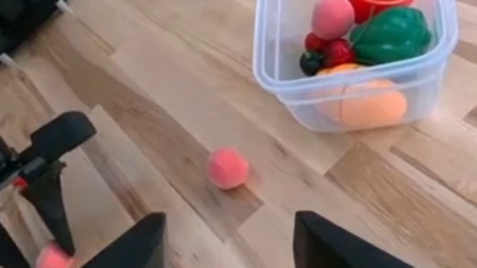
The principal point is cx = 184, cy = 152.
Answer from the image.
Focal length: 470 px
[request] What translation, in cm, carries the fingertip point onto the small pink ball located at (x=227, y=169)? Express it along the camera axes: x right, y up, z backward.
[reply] (1.6, 0.4, -25.4)
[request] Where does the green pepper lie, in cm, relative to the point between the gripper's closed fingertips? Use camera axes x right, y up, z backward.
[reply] (12.8, 9.8, -21.6)
